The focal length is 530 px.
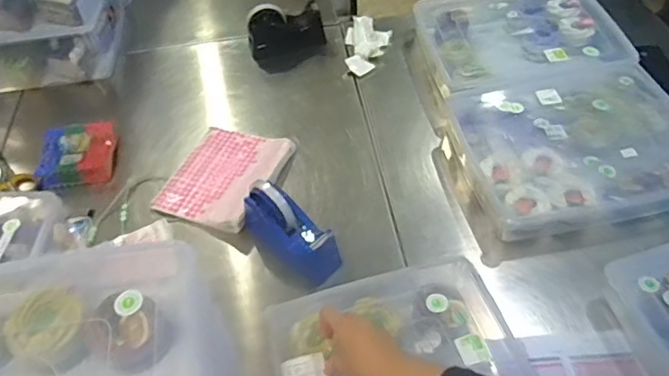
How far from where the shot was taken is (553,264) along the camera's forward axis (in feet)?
2.50

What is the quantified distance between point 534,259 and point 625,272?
0.12m

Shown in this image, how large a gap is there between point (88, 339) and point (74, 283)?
2.33 inches

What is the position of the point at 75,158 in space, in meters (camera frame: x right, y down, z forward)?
(-0.441, -0.051, 0.909)

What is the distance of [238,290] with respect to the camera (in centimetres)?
77.8

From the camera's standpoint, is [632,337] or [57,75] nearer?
[632,337]

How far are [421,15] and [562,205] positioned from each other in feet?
1.58

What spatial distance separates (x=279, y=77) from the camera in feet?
3.83

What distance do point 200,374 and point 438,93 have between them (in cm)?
65.3

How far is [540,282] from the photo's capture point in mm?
737

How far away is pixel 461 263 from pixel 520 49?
1.682 feet

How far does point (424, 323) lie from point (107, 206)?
0.54m

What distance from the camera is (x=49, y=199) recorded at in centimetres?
82.6

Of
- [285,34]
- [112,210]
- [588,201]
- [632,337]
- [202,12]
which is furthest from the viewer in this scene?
[202,12]

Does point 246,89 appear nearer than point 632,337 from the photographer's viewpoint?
No

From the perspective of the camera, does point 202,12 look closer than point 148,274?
No

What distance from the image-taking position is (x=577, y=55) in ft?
3.17

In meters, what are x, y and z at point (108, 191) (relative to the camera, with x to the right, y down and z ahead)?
(-0.377, 0.006, 0.891)

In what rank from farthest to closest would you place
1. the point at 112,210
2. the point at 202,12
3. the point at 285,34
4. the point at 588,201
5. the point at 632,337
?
1. the point at 202,12
2. the point at 285,34
3. the point at 112,210
4. the point at 588,201
5. the point at 632,337

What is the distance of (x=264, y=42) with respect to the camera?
3.791ft

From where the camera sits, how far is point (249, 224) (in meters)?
0.81

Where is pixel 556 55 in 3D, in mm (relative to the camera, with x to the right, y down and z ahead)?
(398, -238, 957)

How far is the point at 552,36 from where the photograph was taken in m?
1.00
